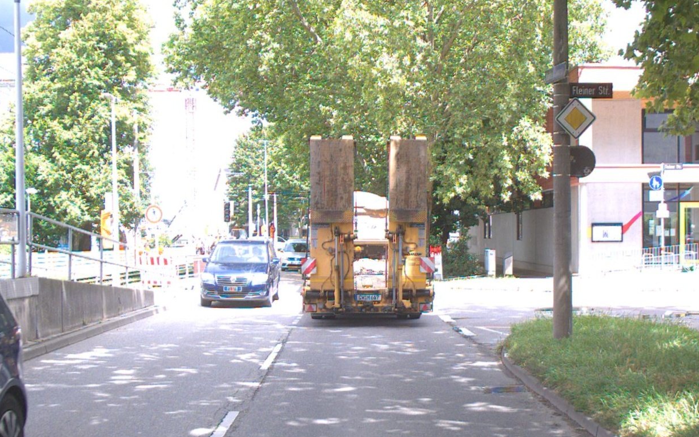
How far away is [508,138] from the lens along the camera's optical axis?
112 ft

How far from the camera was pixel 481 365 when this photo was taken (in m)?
11.9

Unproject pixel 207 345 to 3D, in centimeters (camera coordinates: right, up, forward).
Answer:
(-219, -187, 1426)

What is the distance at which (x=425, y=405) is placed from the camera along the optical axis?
893cm

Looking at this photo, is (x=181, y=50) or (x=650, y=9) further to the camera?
(x=181, y=50)

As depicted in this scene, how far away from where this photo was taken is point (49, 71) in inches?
2259

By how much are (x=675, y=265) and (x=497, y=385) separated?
28.3 m

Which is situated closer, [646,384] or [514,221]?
[646,384]

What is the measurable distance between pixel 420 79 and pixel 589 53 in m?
6.83

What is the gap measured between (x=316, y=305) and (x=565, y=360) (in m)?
7.97

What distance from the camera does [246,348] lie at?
14.0 metres

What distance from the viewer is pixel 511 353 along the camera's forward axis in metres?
11.8

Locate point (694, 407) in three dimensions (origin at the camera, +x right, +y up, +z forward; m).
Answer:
(2.62, -1.37, 6.90)

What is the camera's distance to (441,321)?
61.9ft

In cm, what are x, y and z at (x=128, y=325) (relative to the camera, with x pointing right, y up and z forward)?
(-414, -192, 1732)

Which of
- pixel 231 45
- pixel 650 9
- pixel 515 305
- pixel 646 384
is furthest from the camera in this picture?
pixel 231 45

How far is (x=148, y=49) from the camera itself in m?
60.6

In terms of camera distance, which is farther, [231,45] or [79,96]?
[79,96]

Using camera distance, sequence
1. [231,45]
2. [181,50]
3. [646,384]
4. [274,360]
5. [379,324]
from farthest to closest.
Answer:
1. [181,50]
2. [231,45]
3. [379,324]
4. [274,360]
5. [646,384]

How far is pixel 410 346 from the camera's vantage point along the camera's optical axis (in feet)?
46.7

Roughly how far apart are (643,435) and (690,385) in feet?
4.57

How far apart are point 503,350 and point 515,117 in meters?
22.2

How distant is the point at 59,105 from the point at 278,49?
24.6 metres
